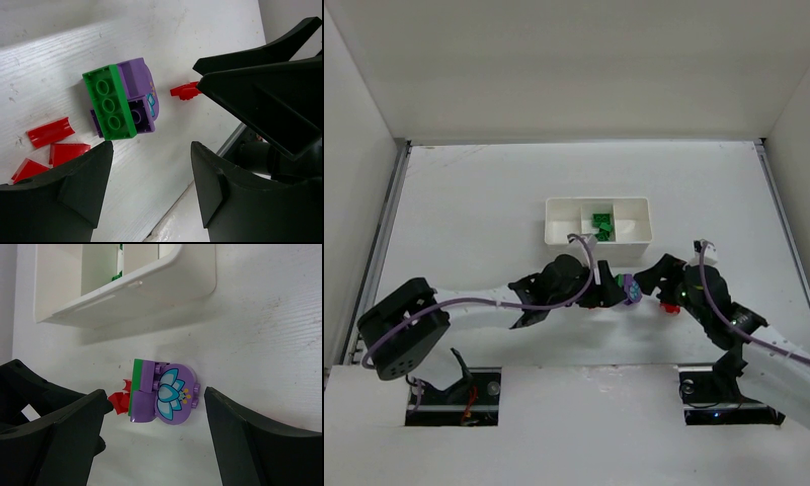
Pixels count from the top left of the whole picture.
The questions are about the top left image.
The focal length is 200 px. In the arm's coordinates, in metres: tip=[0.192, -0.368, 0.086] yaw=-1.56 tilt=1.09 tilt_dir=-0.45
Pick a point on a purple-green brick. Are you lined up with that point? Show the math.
Purple-green brick: pixel (123, 98)
Going straight down, the gripper lands at: (107, 140)
Offset right in the image ~ -0.011 m (measured in the arm's xy plane; from this camera angle, the point appears right of the landing spot)
Offset up in the image ~ 0.038 m
Image right, in the arm's axes = (cos(yaw), sin(yaw)) = (cos(-1.56), sin(-1.56)) = (0.011, -1.000)
Image up, in the arm's axes = (-sin(yaw), cos(yaw)) = (1.000, 0.011)
Move = offset right * image right + offset up * image up = -0.011 * (0.011, -1.000) + 0.038 * (1.000, 0.011) = (0.038, 0.011) m
Goal = tip + move = (0.192, -0.368) + (0.038, 0.011) = (0.230, -0.357) m
Distance to move = sqrt(0.038**2 + 0.011**2) = 0.040 m
Lined up (within 0.02 m)? 0.040 >= 0.02, so no
